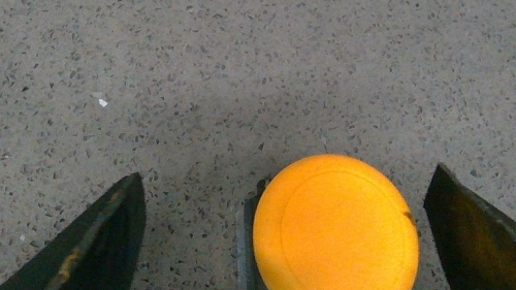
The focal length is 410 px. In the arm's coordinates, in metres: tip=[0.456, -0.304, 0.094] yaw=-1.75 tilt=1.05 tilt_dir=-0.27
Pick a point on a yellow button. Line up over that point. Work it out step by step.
Yellow button: at (336, 235)
Going straight down, the gripper lands at: (277, 183)
Offset right in the image ≈ 0.011 m
Offset up in the image ≈ -0.013 m
Image right, in the arm's axes = (cos(yaw), sin(yaw)) = (cos(-1.75), sin(-1.75)) = (-0.178, -0.984)
Image up, in the arm's axes = (-sin(yaw), cos(yaw)) = (0.984, -0.178)
Move = offset right × image right + offset up × image up = 0.011 × (-0.178, -0.984) + (-0.013) × (0.984, -0.178) = (-0.015, -0.009) m
Target = tip + move = (0.456, -0.304) + (-0.015, -0.009) = (0.441, -0.313) m
Length of the move = √((-0.015)² + (-0.009)²) = 0.017 m
Lined up before moving (within 0.02 m)? 0.017 < 0.02, so yes
